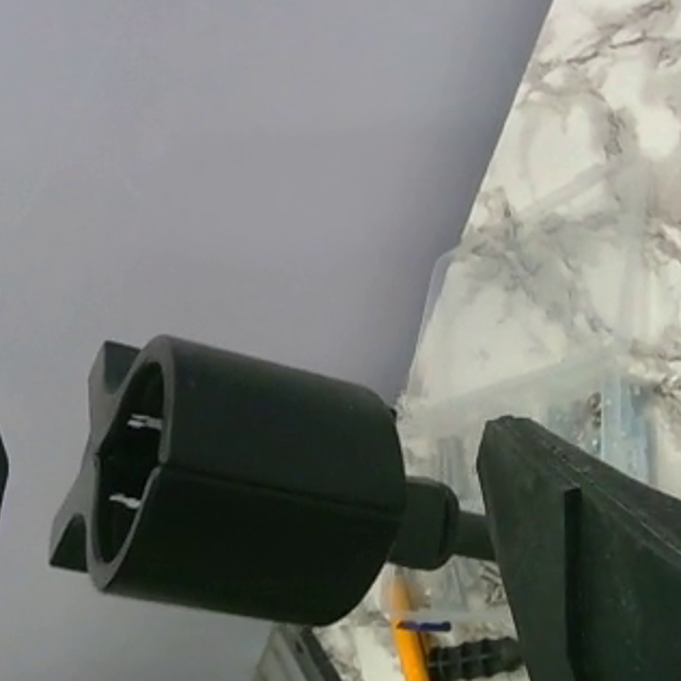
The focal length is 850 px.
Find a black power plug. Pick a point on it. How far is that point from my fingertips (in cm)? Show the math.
Where the fingertips would meet: at (240, 442), depth: about 14.9 cm
Black power plug: at (227, 509), depth: about 13.6 cm
Ahead = object depth - fingertip depth = 13.6 - 14.9 = -1.3 cm
Right of the fingertips: about -0.2 cm
Down from the fingertips: about 0.9 cm
Straight-line distance = sqrt(ahead^2 + right^2 + down^2) = sqrt((-1.3)^2 + (-0.2)^2 + 0.9^2) = 1.6 cm
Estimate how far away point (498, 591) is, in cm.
51.1
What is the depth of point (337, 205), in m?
0.679
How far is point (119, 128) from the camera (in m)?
0.615
